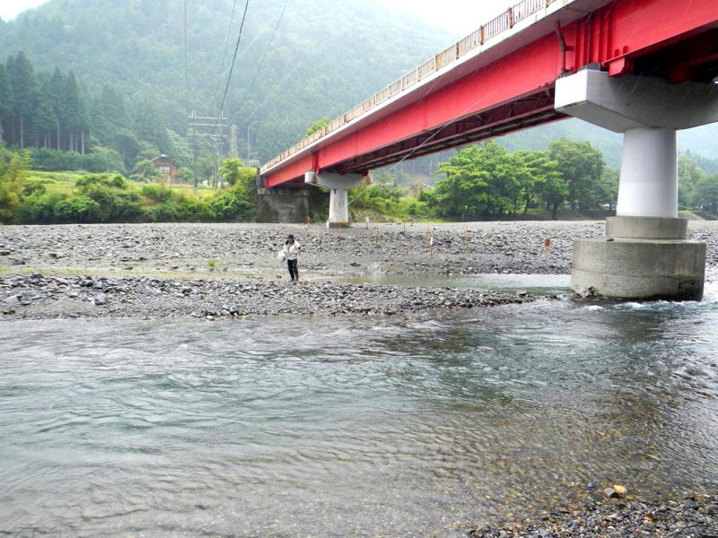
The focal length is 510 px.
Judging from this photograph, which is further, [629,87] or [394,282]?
[394,282]

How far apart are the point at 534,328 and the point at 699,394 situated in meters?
4.75

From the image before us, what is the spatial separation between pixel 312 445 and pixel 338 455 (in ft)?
1.35

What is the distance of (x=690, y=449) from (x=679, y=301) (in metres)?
11.8

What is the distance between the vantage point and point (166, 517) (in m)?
4.34

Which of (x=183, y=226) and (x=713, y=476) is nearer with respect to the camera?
(x=713, y=476)

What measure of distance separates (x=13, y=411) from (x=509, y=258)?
24528 millimetres

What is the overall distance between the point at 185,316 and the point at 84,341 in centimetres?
272

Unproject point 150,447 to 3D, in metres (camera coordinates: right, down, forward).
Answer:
(-2.32, 1.99, 5.68)

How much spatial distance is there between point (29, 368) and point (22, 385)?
0.90m

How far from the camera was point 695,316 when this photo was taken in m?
13.6

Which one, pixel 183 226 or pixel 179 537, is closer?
pixel 179 537

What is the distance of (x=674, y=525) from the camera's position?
4172mm

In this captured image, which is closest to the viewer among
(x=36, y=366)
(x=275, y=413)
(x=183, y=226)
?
(x=275, y=413)

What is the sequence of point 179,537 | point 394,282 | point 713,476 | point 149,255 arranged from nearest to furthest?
1. point 179,537
2. point 713,476
3. point 394,282
4. point 149,255

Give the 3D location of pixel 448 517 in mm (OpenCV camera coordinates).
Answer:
(761, 2124, 4359)

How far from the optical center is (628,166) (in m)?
17.2

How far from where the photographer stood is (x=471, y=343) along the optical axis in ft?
34.5

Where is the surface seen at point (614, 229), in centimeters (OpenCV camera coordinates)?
(851, -133, 1705)

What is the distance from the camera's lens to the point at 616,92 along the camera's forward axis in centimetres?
1609

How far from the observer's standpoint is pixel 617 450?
563cm

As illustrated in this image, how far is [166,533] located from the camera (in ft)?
13.5

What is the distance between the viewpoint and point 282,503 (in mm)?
4598
